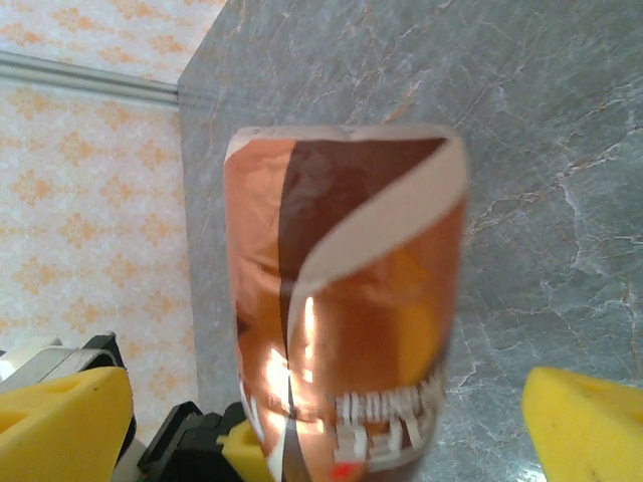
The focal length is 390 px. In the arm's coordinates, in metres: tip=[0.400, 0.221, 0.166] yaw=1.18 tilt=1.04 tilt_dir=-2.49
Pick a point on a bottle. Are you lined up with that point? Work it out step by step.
Bottle: pixel (352, 301)
Going straight down, the gripper lands at: (327, 385)
Error right in the image ~ 0.016 m
Error up in the image ~ 0.023 m
Image right, in the arm's axes = (cos(yaw), sin(yaw)) = (cos(1.18), sin(1.18)) = (0.381, 0.925)
Image up, in the arm's axes = (-sin(yaw), cos(yaw)) = (-0.925, 0.381)
Move = error right * image right + error up * image up = 0.016 * (0.381, 0.925) + 0.023 * (-0.925, 0.381) = (-0.015, 0.024) m
Target = tip + move = (0.400, 0.221) + (-0.015, 0.024) = (0.385, 0.245) m
Distance to move = sqrt((-0.015)**2 + 0.024**2) = 0.028 m
Lined up (within 0.02 m)? 0.028 >= 0.02, so no
